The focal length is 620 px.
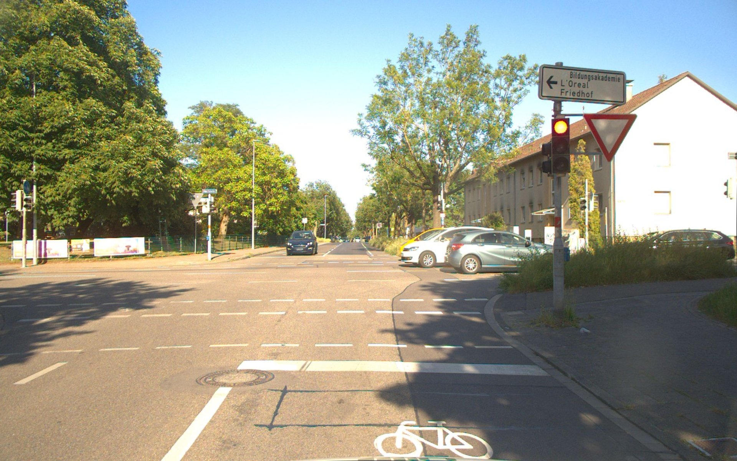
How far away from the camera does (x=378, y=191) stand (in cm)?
7409

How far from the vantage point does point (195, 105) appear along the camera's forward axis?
75.9 metres

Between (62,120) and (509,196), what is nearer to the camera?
(62,120)

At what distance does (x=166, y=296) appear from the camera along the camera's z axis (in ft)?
47.4

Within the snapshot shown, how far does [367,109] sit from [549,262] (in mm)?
25407

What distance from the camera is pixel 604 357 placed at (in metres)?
7.24

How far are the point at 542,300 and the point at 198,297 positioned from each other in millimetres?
7540

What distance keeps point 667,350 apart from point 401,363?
10.7ft

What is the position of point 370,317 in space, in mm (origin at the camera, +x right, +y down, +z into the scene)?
(-66, 1484, 10630)

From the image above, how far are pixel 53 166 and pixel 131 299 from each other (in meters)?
19.5

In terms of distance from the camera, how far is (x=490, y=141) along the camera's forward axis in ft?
119

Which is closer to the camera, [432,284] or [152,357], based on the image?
[152,357]

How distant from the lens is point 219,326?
31.7 ft

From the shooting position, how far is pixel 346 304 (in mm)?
12381

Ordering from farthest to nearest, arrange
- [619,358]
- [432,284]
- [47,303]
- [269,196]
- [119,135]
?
[269,196], [119,135], [432,284], [47,303], [619,358]

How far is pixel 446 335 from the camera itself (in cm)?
891

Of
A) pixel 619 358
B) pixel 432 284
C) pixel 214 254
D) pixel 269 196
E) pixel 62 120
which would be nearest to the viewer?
pixel 619 358

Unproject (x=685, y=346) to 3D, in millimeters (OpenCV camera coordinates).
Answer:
(3818, 1398, 7614)

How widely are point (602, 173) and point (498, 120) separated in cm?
742

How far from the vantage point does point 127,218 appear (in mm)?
31521

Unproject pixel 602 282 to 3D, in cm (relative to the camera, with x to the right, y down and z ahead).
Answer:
(519, 121, 1413)

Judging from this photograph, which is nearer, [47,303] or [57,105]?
[47,303]

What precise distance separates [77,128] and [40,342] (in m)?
23.0
